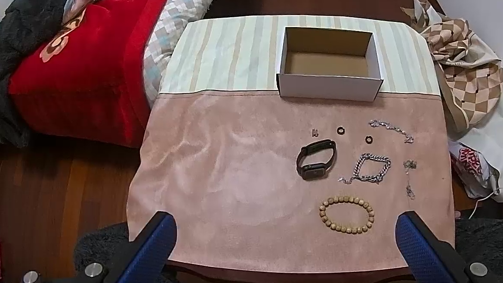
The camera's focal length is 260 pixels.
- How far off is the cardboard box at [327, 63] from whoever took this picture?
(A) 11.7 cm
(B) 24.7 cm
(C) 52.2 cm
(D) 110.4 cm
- C
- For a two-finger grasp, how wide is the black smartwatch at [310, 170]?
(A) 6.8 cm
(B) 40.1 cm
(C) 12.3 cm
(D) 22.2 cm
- A
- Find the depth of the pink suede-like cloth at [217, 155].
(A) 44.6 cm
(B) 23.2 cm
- A
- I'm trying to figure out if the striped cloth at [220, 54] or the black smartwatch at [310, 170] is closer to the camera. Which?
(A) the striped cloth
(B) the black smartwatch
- B
